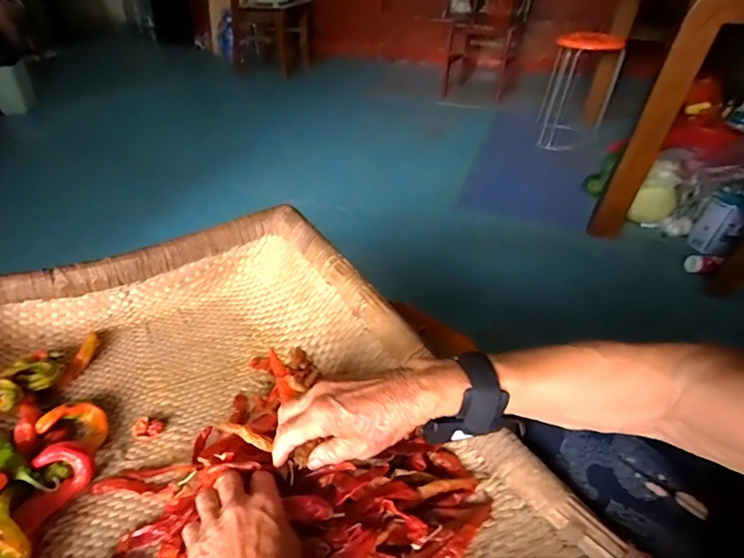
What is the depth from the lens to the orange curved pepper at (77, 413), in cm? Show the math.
Edges: (40, 417), (105, 440)
Physical span parallel to the image plane ≈ 8.1 cm
Apparent span = sqrt((105 - 40)^2 + (440 - 417)^2) = 69 px
Focal length ≈ 440 px
Depth = focal length * physical span / apparent span = 440 * 8.1 / 69 = 51.7 cm
